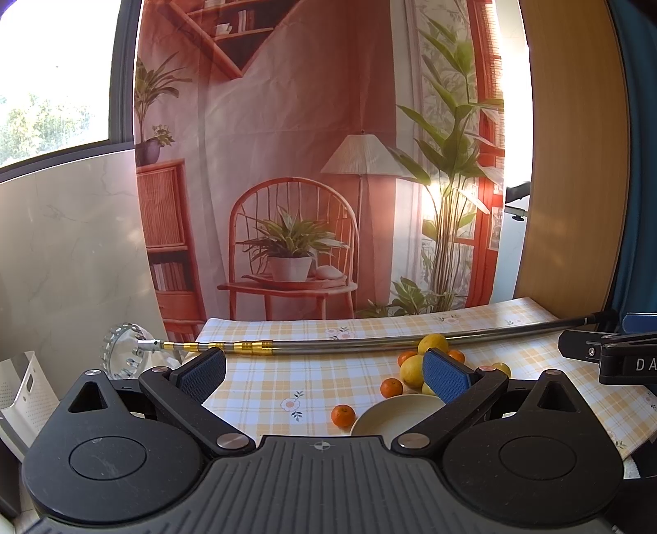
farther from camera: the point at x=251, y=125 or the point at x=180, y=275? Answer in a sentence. Comparing how far the point at x=251, y=125 and the point at x=180, y=275 are from the camera, the farther is the point at x=180, y=275.
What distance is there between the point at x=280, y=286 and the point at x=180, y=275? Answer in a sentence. The actual distance between the point at x=280, y=286 and the point at x=180, y=275 is close to 36.9 centimetres.
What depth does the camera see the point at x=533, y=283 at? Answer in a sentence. Judging by eye, the point at x=533, y=283 is 75.7 centimetres from the camera.
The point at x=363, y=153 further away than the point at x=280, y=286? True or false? false
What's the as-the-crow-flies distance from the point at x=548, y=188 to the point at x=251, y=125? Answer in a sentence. In the real scene, the point at x=548, y=188 and the point at x=251, y=125 are separated by 86.7 centimetres, point to point.
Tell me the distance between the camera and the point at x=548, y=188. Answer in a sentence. The depth of the point at x=548, y=188 is 65.3 centimetres.
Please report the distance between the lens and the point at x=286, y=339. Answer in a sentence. The z-distance from the camera to the point at x=286, y=339 is 66.1 centimetres.
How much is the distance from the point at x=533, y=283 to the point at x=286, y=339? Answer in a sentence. From the point at x=533, y=283 to the point at x=286, y=339 it is 71.5 centimetres.
